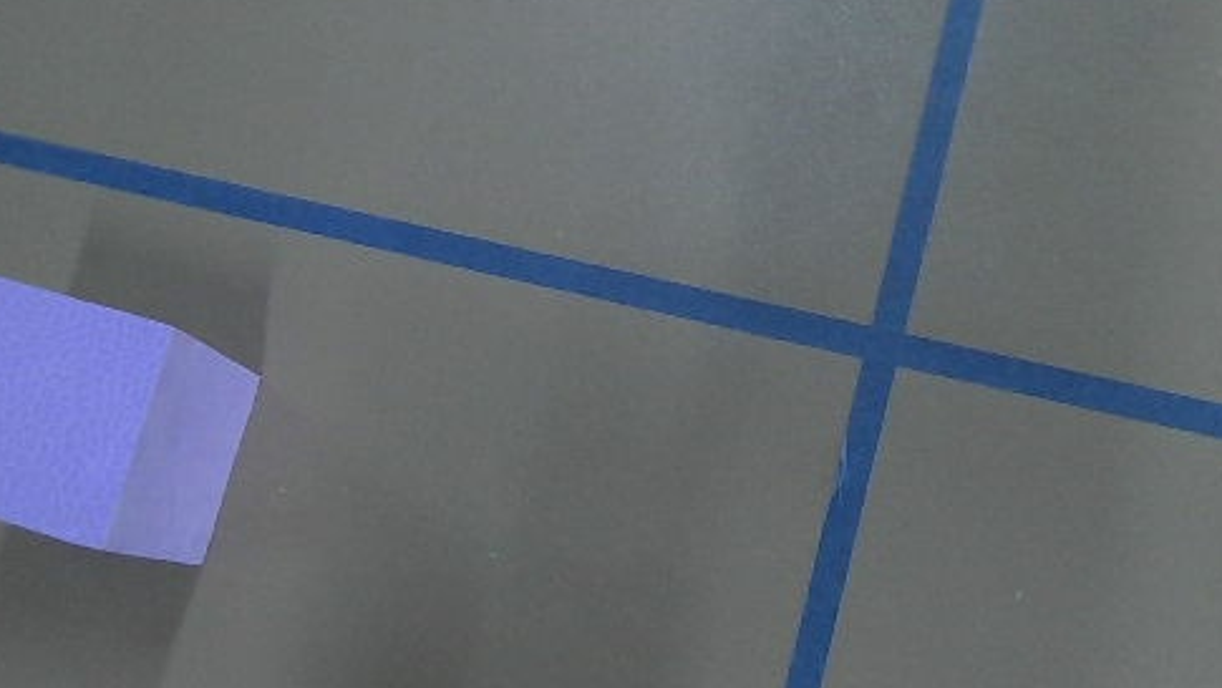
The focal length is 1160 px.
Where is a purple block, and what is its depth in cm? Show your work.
Location: (74, 419)
Edges: (46, 531), (113, 309)
Span in the image = √((113 − 46)² + (531 − 309)²) = 232 px
Actual span ≈ 5.9 cm
Distance from the camera = focal length × actual span / span in the image = 1160 × 5.9 / 232 = 29.5 cm
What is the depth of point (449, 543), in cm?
35.0
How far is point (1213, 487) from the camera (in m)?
0.336
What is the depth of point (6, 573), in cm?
35.8
